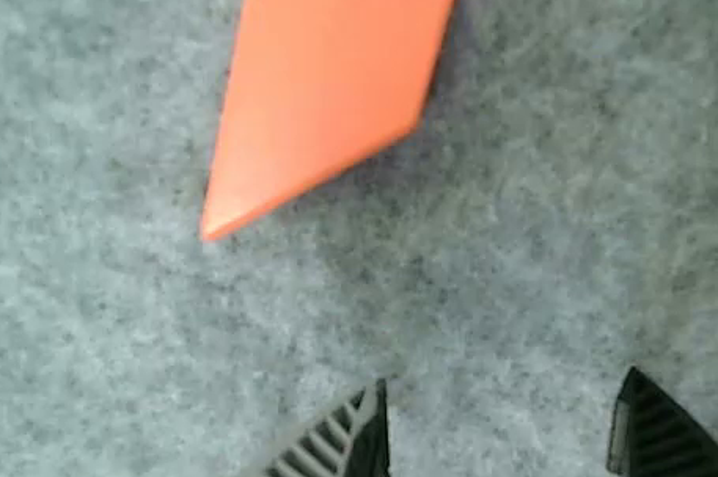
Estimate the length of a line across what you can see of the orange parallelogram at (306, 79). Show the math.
True span ~ 2.5 cm
Opposite edges: (232, 65), (423, 102)
Span in the image = sqrt((423 - 232)**2 + (102 - 65)**2) = 195 px
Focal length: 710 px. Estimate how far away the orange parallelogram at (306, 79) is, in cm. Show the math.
Depth = focal length * true span / span in the image = 710 * 2.5 / 195 = 9.1 cm
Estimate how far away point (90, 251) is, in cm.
11.3
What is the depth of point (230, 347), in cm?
12.1
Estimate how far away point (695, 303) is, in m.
0.120
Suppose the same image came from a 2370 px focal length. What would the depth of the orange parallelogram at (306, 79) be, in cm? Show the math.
Depth = focal length * true span / span in the image = 2370 * 2.5 / 195 = 30.4 cm
